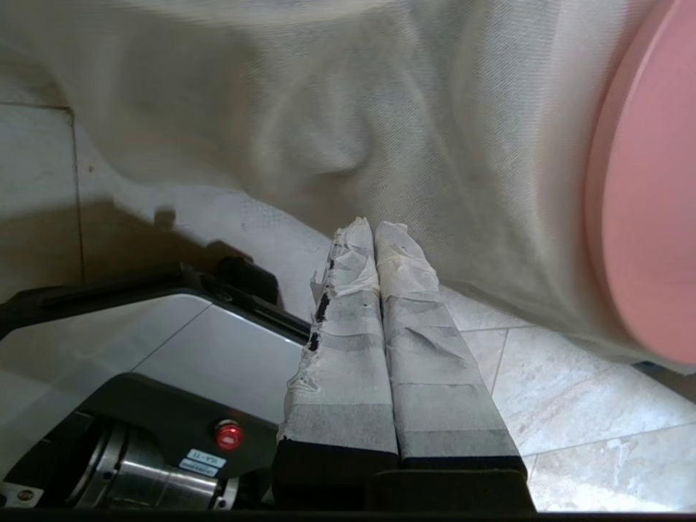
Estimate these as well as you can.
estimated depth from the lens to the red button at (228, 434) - 45.5cm
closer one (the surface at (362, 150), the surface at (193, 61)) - The surface at (193, 61)
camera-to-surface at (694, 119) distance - 20.9cm
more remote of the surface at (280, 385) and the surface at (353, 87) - The surface at (280, 385)
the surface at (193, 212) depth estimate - 62.3cm
